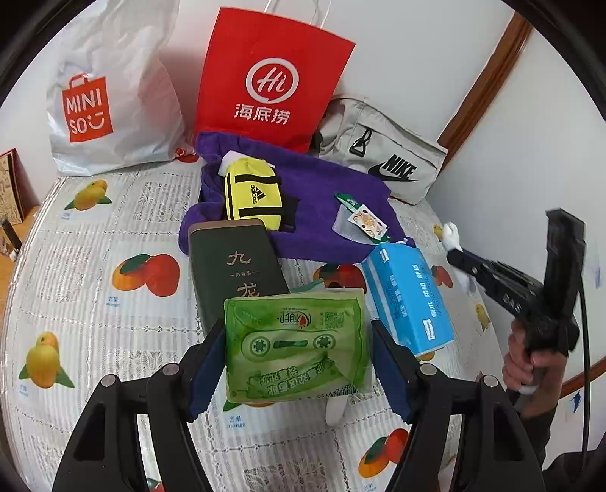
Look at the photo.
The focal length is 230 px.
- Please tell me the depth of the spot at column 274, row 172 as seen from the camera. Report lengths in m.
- Approximately 0.305 m
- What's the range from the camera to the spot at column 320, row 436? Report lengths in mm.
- Approximately 187 mm
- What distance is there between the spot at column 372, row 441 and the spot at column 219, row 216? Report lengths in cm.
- Approximately 32.4 cm
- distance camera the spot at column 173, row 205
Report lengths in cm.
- Approximately 28.1 cm
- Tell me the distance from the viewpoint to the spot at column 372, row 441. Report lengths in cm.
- Approximately 19.5 cm
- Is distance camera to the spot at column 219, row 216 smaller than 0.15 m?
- No
